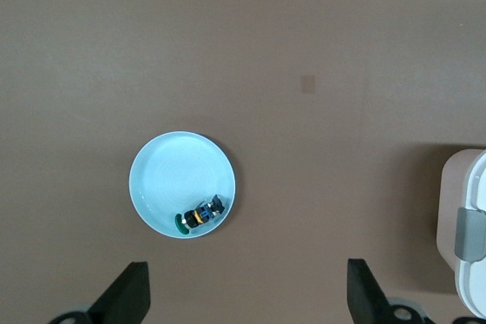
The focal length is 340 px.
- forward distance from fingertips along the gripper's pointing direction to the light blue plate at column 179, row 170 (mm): 422
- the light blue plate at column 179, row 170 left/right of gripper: left
